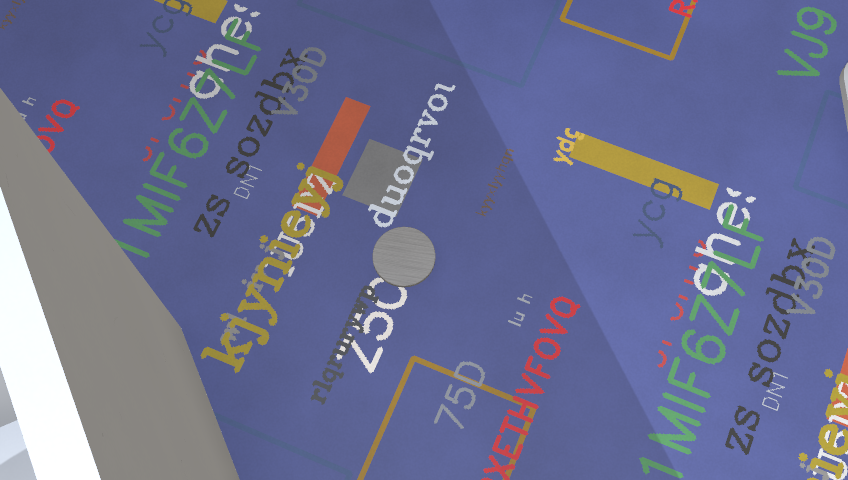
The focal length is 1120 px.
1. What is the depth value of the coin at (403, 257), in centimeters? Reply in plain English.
The distance from the camera to the coin at (403, 257) is 42.3cm.
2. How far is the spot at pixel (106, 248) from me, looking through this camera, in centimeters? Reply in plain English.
The estimated depth of the spot at pixel (106, 248) from the camera is 30.2cm.
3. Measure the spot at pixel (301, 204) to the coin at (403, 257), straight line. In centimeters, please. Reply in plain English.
The distance of the spot at pixel (301, 204) from the coin at (403, 257) is about 4.6cm.
